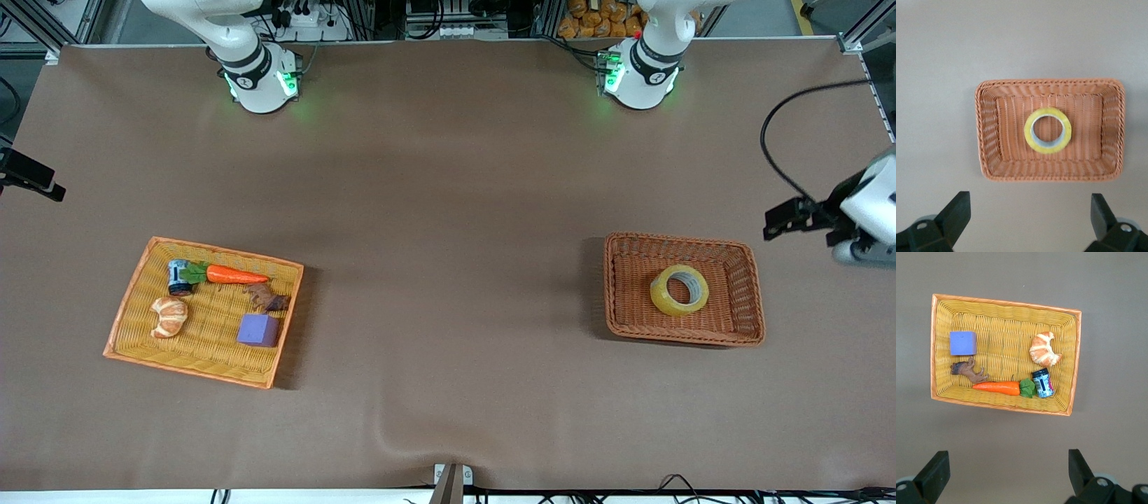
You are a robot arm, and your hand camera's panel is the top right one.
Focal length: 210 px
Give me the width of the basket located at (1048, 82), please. 242mm
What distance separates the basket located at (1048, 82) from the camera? 466mm
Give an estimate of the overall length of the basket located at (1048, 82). 344mm
